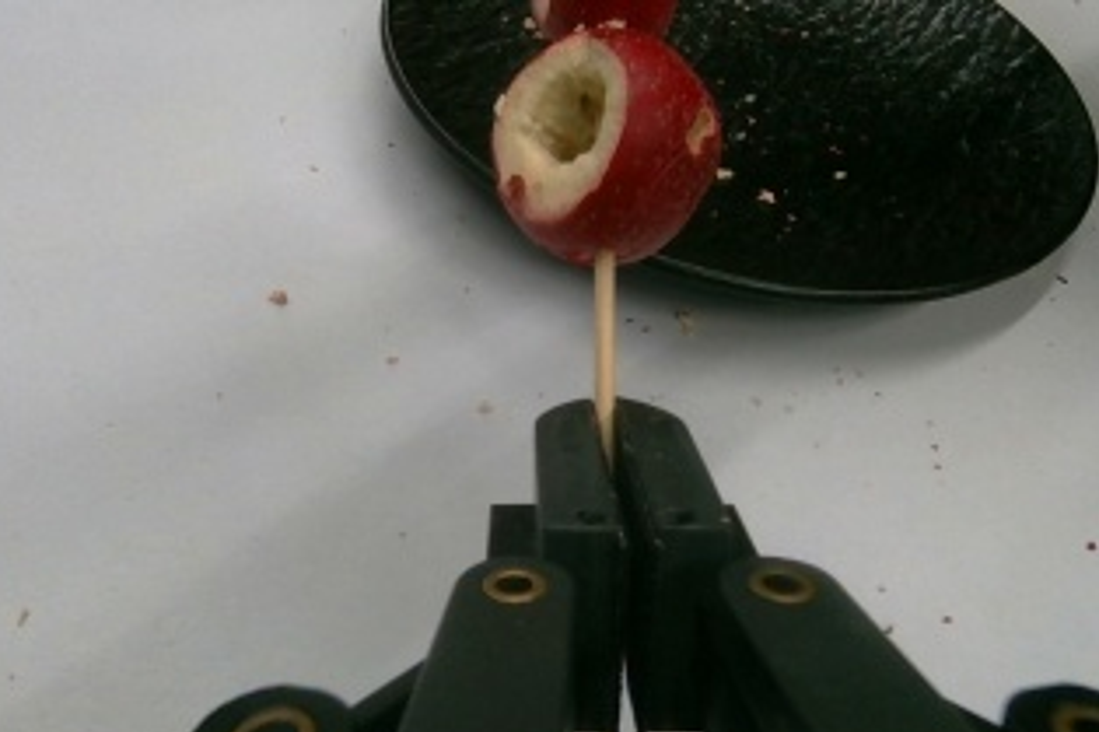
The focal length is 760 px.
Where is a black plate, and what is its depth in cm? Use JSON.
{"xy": [908, 187], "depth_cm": 21.0}
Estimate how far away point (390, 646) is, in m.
0.135
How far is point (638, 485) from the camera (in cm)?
8.4
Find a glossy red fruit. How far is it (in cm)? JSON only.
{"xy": [603, 113], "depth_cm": 8.9}
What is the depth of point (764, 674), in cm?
6.1
